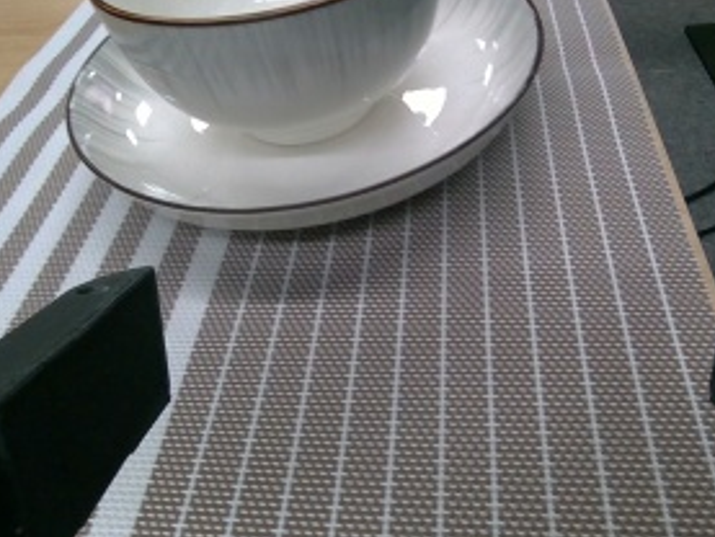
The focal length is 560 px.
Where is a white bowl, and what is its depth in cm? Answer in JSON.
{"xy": [269, 29], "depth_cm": 14.5}
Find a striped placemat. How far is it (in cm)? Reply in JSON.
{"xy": [440, 354], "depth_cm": 16.0}
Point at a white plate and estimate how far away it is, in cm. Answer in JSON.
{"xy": [223, 179], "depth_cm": 21.1}
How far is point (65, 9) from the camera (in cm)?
34.4
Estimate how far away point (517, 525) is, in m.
0.129
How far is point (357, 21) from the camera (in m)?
0.152
